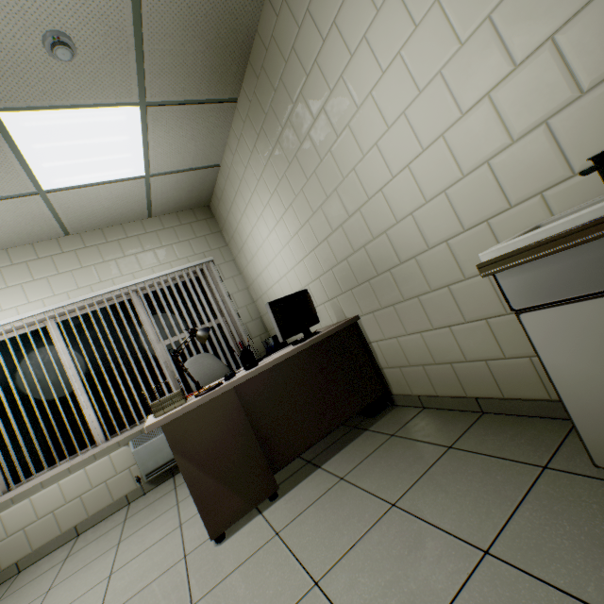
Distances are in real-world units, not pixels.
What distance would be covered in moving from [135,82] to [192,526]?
136 inches

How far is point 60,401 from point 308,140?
13.1ft

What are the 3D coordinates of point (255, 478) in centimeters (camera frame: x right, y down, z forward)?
(-32, 121, 206)

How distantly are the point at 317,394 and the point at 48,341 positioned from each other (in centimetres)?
344

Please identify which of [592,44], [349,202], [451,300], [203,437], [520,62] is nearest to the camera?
[592,44]

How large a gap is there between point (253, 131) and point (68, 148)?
1.65m

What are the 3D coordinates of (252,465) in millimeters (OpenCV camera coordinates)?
(-340, 1125, 2074)

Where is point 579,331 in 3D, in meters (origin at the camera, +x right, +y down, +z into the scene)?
(0.91, 0.10, 0.99)

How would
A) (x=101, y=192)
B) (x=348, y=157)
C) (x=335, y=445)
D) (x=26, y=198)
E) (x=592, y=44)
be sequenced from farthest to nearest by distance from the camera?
(x=101, y=192) → (x=26, y=198) → (x=335, y=445) → (x=348, y=157) → (x=592, y=44)

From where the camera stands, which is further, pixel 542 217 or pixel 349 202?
pixel 349 202

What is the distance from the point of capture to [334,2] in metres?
1.79

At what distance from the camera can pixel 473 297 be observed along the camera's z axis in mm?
1747

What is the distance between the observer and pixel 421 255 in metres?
1.93

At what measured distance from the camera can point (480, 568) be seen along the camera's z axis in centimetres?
105

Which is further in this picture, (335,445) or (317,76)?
(335,445)

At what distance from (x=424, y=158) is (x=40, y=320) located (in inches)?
171

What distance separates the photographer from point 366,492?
1.73m

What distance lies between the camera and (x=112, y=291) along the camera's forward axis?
3828 mm

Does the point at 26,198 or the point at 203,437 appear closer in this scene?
the point at 203,437

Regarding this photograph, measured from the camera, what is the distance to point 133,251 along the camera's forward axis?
4141 millimetres

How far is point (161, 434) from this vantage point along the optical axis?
12.0 ft

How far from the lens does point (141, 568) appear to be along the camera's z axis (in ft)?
6.70

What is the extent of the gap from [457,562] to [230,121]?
12.6ft
